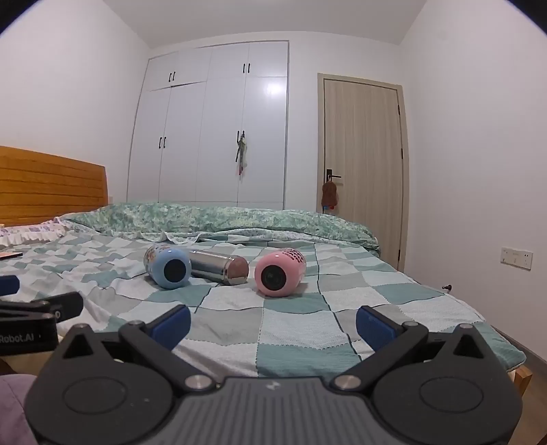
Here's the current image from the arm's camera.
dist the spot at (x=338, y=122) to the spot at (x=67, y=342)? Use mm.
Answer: It comes to 2558 millimeters.
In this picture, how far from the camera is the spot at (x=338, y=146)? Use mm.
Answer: About 2225 millimeters from the camera.
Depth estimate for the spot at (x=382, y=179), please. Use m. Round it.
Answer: 2.23 meters or so.
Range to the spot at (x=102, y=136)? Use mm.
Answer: Close to 1843 millimeters.
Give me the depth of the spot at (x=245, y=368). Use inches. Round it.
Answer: 8 inches.
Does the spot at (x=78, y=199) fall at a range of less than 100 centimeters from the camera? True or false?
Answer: false
